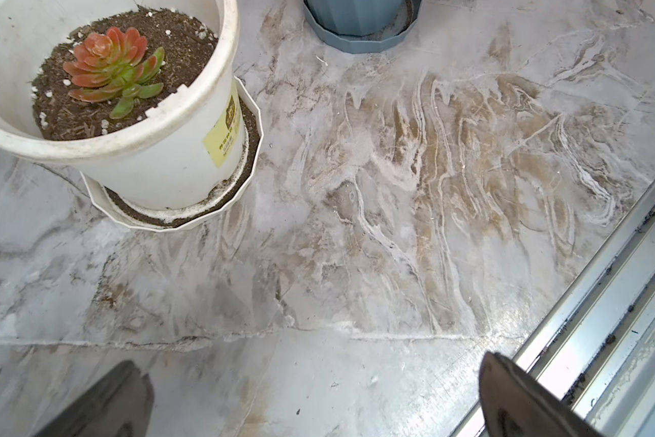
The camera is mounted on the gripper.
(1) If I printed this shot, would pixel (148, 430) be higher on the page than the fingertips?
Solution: No
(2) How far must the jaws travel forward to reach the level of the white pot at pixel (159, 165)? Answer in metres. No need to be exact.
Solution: 0.14 metres
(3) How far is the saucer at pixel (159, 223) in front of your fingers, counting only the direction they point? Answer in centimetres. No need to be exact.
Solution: 19 centimetres
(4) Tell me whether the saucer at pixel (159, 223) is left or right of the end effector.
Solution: Left
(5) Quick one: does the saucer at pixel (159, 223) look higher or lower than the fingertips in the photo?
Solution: Higher
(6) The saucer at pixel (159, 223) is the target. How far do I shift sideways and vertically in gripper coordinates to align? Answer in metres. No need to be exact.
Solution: Left by 0.14 metres, down by 0.08 metres
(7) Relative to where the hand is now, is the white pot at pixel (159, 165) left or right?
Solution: Left
